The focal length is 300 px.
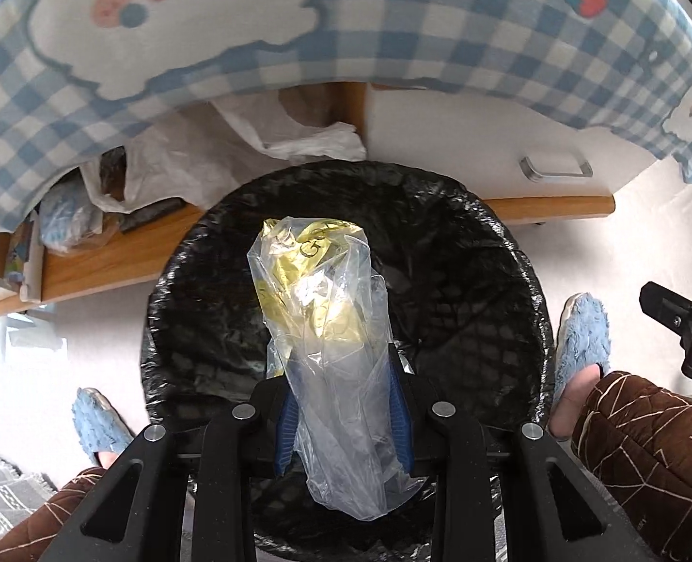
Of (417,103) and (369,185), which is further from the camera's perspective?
(369,185)

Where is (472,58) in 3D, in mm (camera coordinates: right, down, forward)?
(52, -91, 88)

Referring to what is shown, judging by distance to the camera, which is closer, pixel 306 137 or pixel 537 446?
pixel 537 446

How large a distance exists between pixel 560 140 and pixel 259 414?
0.969 ft

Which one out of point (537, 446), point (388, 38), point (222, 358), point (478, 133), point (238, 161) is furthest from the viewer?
point (222, 358)

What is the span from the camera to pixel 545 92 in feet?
0.334

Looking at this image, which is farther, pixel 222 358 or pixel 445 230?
pixel 222 358

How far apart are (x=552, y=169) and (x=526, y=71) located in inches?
7.26

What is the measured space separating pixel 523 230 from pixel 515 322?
366 millimetres

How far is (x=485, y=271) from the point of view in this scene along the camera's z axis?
0.204 metres

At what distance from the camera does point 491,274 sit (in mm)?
200

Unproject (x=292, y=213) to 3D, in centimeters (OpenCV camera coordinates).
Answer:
(-3.9, -4.9, 21.1)

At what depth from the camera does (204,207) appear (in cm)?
22.7

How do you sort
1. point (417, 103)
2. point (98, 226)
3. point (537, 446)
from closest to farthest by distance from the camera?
1. point (537, 446)
2. point (417, 103)
3. point (98, 226)

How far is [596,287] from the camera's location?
0.450 metres

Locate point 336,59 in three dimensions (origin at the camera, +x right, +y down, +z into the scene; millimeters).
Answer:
(-3, -84, 91)

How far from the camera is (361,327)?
0.101 metres

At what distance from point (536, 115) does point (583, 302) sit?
407mm

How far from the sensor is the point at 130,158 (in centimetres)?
22.2

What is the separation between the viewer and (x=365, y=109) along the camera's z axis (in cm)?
16.5

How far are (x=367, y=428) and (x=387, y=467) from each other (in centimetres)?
2.3

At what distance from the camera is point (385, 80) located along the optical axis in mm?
110

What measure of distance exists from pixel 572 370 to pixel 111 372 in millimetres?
812
